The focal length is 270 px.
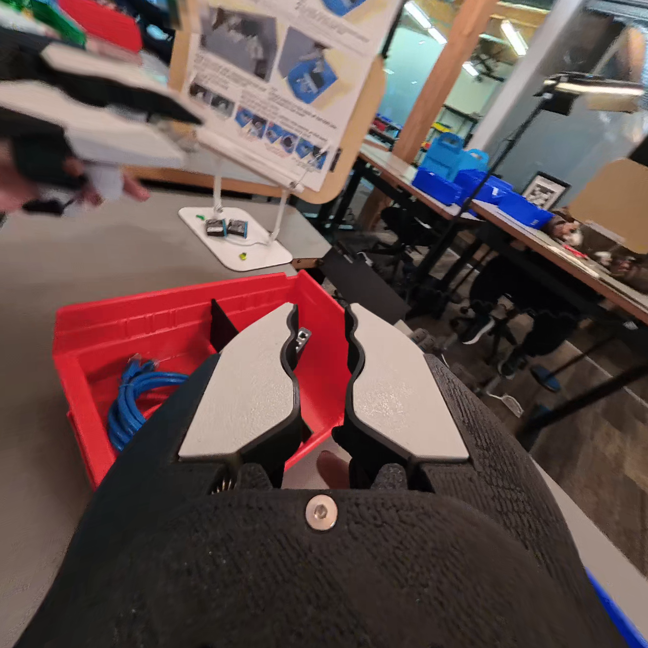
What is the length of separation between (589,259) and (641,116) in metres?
2.447

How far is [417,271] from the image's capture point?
1820 millimetres

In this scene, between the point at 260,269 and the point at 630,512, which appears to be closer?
the point at 260,269

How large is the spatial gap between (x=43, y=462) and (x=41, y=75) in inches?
11.41

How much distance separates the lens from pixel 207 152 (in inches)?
30.08

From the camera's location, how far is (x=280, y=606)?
4.0cm

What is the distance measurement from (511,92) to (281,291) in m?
4.048

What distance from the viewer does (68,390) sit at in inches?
9.21

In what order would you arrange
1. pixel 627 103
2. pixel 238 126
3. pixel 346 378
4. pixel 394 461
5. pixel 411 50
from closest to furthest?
pixel 394 461
pixel 346 378
pixel 238 126
pixel 627 103
pixel 411 50

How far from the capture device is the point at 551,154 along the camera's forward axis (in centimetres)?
285.1

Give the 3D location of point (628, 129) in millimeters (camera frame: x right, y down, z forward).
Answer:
(2766, -1767, 2469)

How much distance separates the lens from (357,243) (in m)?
2.685

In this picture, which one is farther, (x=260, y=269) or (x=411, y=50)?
(x=411, y=50)

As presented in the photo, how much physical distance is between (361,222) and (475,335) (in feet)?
5.675

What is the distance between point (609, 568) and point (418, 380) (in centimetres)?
57.3

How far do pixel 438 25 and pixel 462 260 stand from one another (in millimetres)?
3908

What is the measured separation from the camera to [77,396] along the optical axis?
0.233 metres

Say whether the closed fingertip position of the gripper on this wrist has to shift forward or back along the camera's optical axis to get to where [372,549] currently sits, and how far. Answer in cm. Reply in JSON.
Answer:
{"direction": "back", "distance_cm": 9.9}

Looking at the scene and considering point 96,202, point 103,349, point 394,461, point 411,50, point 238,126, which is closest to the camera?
point 394,461

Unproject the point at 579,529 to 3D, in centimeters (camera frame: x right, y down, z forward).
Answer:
(38.1, 30.7, 40.6)

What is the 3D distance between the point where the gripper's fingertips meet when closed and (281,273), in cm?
26.2

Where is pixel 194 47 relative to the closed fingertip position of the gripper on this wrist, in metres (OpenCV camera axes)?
(-0.207, -0.438, 0.294)

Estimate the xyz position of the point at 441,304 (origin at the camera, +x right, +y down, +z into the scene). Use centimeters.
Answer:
(88.7, -14.9, 205.7)

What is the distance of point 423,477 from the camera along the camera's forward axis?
2.38 inches

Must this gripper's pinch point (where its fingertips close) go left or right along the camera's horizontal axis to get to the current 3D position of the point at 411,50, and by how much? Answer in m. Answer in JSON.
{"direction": "right", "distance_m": 1.197}

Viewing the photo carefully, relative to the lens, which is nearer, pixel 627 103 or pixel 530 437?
pixel 627 103

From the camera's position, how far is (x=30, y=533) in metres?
0.205
